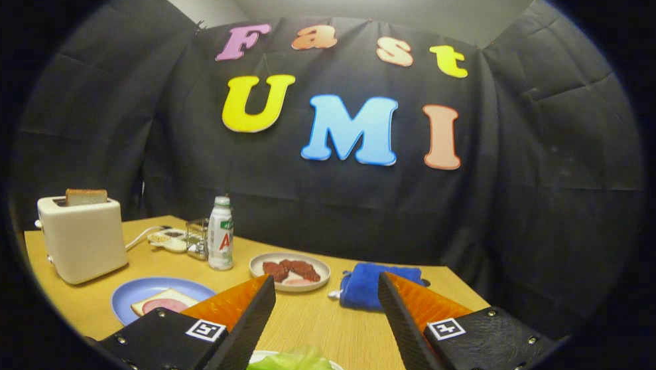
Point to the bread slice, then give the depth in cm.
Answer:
[181, 297], 25.1 cm

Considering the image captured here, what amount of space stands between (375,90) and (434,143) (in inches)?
13.17

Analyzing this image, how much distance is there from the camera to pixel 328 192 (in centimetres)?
77.1

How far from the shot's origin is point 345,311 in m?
0.352

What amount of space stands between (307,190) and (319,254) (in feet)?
0.896

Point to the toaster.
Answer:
(83, 240)

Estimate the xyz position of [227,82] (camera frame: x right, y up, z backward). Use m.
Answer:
(-0.483, 0.572, -0.855)

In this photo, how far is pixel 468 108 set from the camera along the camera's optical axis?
0.712 meters

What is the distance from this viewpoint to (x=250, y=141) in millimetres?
820

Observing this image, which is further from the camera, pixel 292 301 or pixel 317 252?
pixel 317 252

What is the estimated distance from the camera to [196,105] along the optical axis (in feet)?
2.781

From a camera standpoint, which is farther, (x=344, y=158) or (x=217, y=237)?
(x=344, y=158)

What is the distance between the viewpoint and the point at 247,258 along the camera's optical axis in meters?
0.570

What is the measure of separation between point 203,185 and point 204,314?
2.920 ft

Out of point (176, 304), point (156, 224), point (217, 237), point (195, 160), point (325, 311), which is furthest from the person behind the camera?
point (195, 160)

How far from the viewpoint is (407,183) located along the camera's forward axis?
0.738m

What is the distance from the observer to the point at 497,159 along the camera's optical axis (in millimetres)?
658

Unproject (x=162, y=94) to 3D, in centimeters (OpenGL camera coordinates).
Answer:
(-92.6, 59.3, -84.9)

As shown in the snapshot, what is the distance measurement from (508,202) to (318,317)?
0.753 metres
